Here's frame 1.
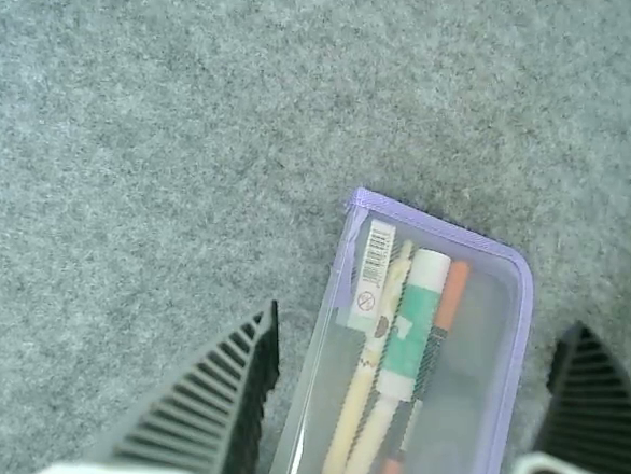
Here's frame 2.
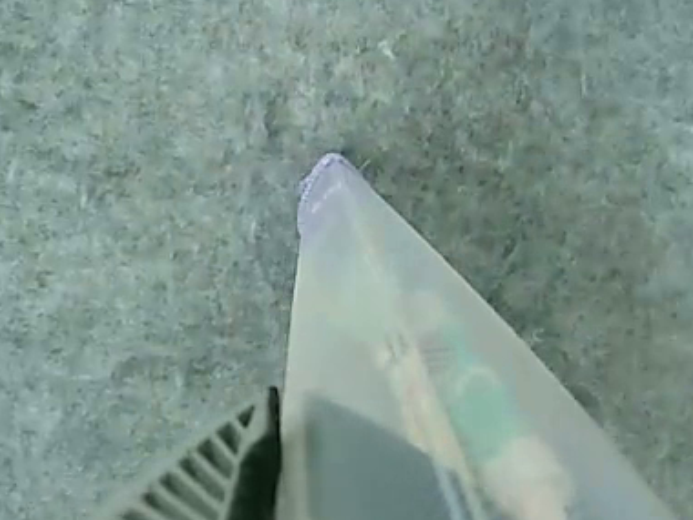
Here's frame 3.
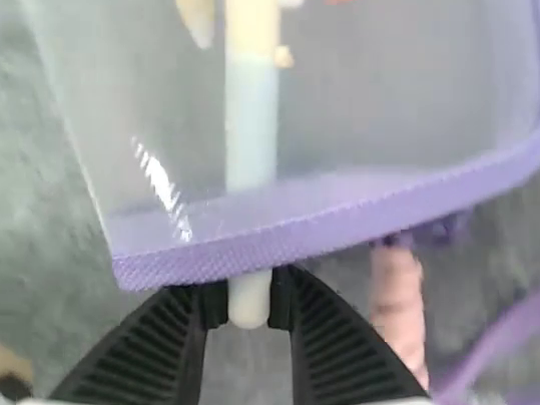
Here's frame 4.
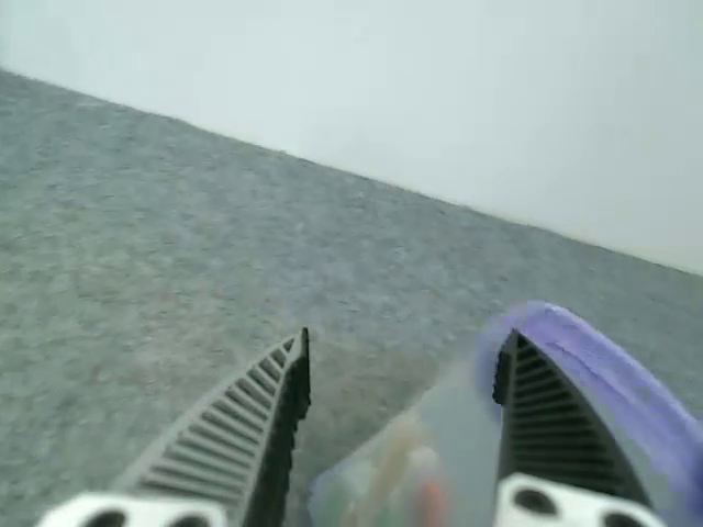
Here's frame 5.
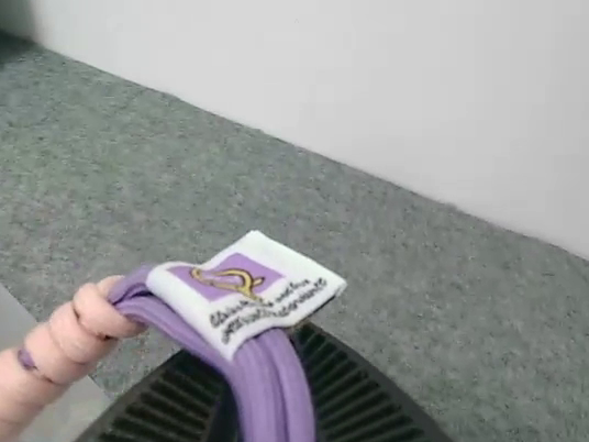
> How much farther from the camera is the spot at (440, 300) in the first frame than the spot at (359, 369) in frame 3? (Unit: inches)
7.4
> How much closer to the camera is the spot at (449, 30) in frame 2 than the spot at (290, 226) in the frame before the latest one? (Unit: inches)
6.4
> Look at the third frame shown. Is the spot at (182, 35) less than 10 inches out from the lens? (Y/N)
Y
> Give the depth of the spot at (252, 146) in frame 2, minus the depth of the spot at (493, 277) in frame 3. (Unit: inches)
4.5
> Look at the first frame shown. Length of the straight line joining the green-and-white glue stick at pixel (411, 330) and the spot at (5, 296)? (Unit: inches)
8.1
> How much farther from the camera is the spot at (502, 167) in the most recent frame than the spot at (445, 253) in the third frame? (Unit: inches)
11.4
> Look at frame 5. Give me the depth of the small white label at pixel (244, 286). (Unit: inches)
4.3
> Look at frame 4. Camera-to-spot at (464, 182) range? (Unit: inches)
20.4
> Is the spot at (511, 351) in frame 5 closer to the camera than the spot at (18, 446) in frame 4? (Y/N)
N
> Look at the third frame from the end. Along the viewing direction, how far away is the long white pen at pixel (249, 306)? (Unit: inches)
4.8
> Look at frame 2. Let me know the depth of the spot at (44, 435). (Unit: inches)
9.5
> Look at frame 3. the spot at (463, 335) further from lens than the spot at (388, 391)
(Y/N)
Y
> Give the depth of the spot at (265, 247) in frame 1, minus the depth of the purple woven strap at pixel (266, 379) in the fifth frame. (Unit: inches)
6.7
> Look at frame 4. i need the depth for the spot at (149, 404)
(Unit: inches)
11.6
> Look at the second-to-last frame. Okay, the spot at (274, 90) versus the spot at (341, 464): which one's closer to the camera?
spot at (341, 464)
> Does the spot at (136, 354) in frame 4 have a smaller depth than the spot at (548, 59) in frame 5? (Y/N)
Y
